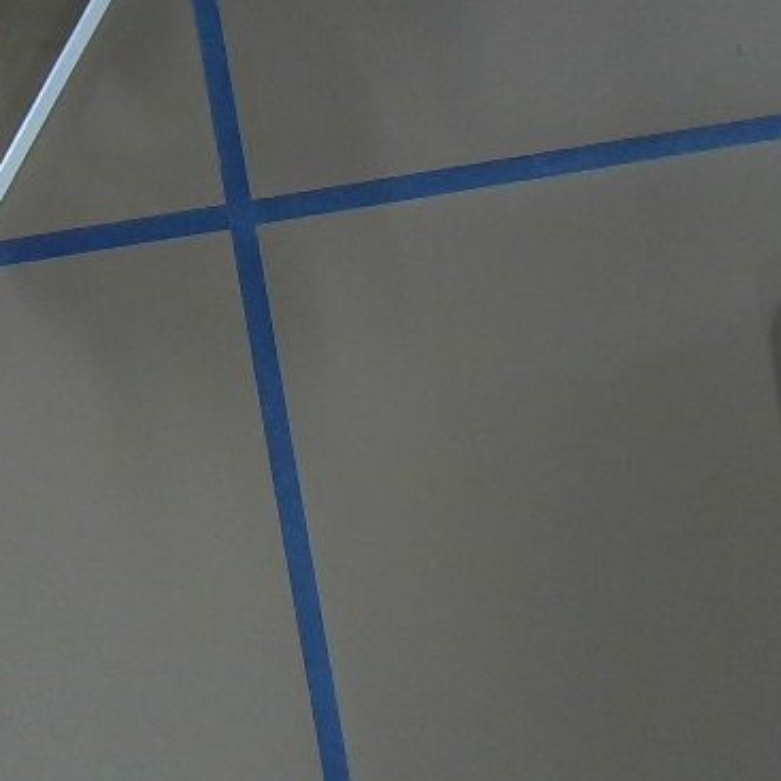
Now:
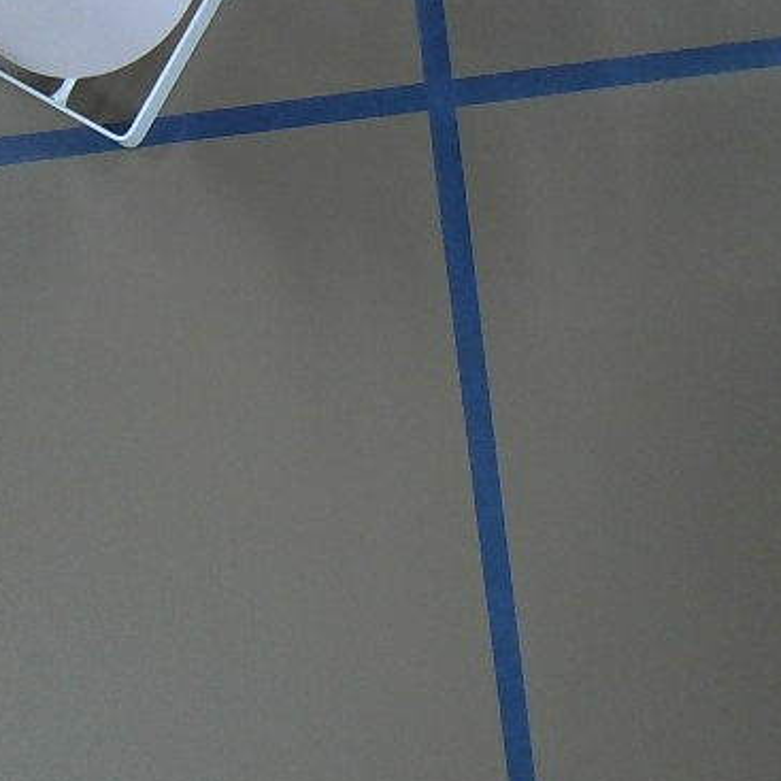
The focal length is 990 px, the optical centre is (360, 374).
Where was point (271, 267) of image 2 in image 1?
[90, 377]
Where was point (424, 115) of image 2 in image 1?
[227, 233]
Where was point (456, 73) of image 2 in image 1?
[254, 194]
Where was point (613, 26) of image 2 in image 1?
[394, 147]
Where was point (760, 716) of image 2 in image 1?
[569, 775]
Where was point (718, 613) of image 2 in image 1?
[523, 680]
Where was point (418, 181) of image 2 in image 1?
[224, 293]
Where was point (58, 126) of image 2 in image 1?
out of view
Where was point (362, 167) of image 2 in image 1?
[172, 282]
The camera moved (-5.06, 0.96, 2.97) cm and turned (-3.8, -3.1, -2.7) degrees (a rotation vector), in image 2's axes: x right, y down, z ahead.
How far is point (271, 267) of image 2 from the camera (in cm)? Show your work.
Match in image 1: (90, 377)
Lens distortion: small
Without the rotation = (90, 377) rotated by (3.8, 3.1, 2.7) degrees = (148, 300)
Shift in x = 148 - 271 = -123 px
Pixels from centre = 148 - 360 = -212 px
Depth = (focal length * move right - pixels from centre * move ahead) / shift = (990 * (-5.06) - (-212) * 2.97) / (-123) = (-5009.4 - (-629.64)) / (-123) = -4379.76 / (-123) = 35.6 cm
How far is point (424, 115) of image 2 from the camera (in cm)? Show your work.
Match in image 1: (227, 233)
Lens distortion: small
Without the rotation = (227, 233) rotated by (3.8, 3.1, 2.7) degrees = (288, 161)
Shift in x = 288 - 424 = -136 px
Pixels from centre = 288 - 360 = -72 px
Depth = (focal length * move right - pixels from centre * move ahead) / shift = (990 * (-5.06) - (-72) * 2.97) / (-136) = (-5009.4 - (-213.84)) / (-136) = -4795.56 / (-136) = 35.3 cm
